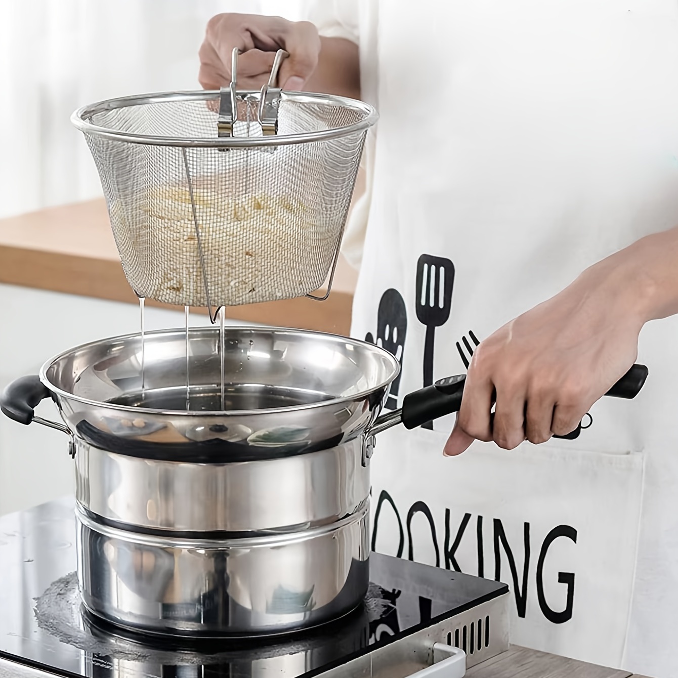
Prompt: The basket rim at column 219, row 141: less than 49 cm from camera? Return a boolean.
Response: False

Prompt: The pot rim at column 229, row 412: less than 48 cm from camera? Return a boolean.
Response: False

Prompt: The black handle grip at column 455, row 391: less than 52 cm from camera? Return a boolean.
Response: False

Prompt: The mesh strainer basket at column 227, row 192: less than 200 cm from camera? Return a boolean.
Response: True

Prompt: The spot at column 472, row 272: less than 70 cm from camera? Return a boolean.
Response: False

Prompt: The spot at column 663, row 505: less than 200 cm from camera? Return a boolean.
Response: True

